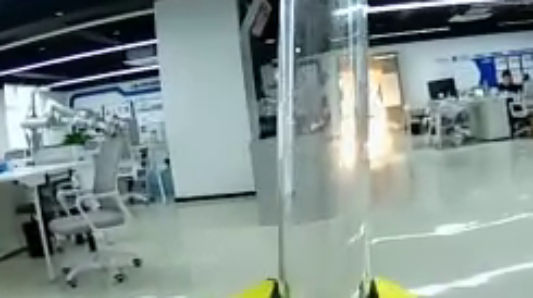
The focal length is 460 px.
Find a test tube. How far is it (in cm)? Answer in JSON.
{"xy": [325, 79], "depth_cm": 10.6}
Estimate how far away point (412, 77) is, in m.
5.47
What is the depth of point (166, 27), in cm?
492.7
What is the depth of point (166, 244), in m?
3.38
